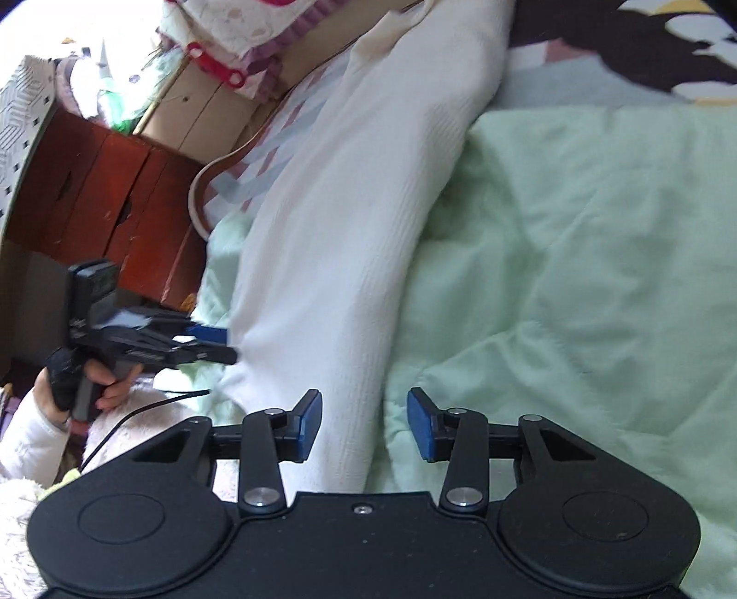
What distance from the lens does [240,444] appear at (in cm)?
8.2

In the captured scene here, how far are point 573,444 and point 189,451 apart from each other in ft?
0.309

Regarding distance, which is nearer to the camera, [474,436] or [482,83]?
[474,436]

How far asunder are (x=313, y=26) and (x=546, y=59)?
701 millimetres

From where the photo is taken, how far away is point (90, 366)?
10.97 inches

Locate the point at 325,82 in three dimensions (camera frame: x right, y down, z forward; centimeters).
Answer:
(-8.9, -49.3, 59.2)

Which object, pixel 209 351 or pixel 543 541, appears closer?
pixel 543 541

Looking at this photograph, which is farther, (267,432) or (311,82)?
(311,82)

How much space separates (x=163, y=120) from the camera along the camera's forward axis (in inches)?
30.83

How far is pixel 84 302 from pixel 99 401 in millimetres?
127

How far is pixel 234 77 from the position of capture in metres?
0.790

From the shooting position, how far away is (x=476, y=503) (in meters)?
0.053

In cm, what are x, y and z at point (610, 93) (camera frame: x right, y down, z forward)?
(14.6, -13.5, 13.2)

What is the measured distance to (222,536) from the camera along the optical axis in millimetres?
43

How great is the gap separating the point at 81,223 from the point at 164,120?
0.445 metres

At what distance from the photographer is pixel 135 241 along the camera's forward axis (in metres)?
0.676

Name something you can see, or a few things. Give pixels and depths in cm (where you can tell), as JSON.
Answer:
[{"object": "white fluffy sleeve", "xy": [27, 437]}, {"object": "reddish wooden cabinet", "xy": [115, 207], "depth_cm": 61.9}]

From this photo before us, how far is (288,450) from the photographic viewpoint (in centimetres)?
9.2
